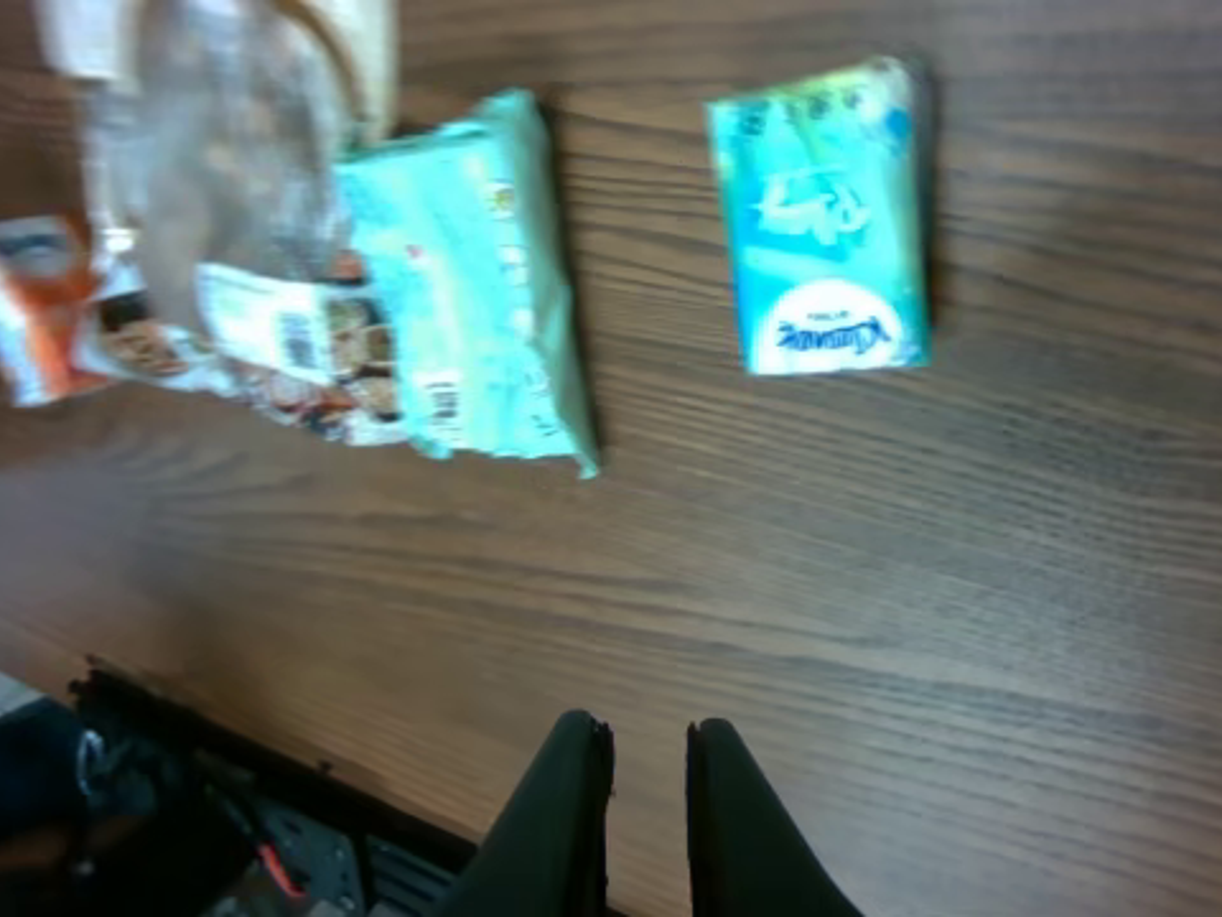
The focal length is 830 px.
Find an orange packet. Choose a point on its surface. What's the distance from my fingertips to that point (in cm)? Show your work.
Where the fingertips would meet: pixel (668, 758), depth ≈ 9.5 cm
Orange packet: pixel (11, 266), depth ≈ 33.6 cm
Ahead = object depth − fingertip depth = 33.6 − 9.5 = 24.1 cm
Right of the fingertips ≈ -27.0 cm
Down from the fingertips ≈ -11.2 cm
Total distance = √(ahead² + right² + down²) = √(24.1² + (-27.0)² + (-11.2)²) = 37.9 cm
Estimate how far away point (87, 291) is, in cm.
35.9
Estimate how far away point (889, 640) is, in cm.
27.6
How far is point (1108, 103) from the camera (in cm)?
19.2
